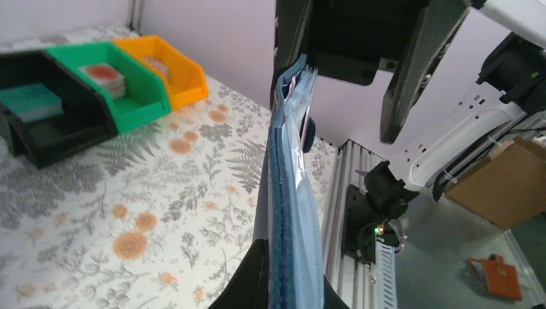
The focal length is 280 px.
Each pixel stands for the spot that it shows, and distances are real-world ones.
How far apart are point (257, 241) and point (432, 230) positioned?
2.422 ft

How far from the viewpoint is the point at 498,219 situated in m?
0.834

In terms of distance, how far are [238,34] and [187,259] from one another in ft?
1.982

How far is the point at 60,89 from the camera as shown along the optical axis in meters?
0.456

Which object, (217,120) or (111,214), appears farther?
(217,120)

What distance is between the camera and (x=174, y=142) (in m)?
0.537

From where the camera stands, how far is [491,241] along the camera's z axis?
770 mm

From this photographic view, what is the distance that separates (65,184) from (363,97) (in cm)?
68.9

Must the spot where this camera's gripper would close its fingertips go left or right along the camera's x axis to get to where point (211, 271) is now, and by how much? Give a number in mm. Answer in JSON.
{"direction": "left", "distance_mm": 90}

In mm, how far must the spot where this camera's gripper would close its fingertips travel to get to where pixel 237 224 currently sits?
385

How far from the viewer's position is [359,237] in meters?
0.536

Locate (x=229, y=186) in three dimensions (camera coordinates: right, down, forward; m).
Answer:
(-0.083, 0.061, 0.519)

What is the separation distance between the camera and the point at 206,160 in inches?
21.27

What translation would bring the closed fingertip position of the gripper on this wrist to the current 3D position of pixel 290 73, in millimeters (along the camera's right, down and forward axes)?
(6, -73, 39)

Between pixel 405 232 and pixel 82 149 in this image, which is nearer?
pixel 82 149

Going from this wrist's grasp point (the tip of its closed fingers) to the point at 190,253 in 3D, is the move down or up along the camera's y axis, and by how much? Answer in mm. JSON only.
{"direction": "down", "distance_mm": 108}

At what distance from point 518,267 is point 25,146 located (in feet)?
3.573

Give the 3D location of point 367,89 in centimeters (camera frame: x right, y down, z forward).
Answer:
(25.3, -17.3, 75.4)

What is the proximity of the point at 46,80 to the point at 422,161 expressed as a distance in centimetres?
64.3

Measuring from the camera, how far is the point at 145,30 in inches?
32.54

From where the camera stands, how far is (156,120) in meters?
0.560

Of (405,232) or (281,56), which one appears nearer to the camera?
(281,56)

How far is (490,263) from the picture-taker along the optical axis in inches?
24.58

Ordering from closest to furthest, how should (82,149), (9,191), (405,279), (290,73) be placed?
(290,73) < (9,191) < (82,149) < (405,279)

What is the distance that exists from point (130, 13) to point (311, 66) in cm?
81.3

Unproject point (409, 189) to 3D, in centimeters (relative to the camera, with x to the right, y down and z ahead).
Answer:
(23.3, 6.2, 47.8)

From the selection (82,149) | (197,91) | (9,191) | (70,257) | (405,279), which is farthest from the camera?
(197,91)
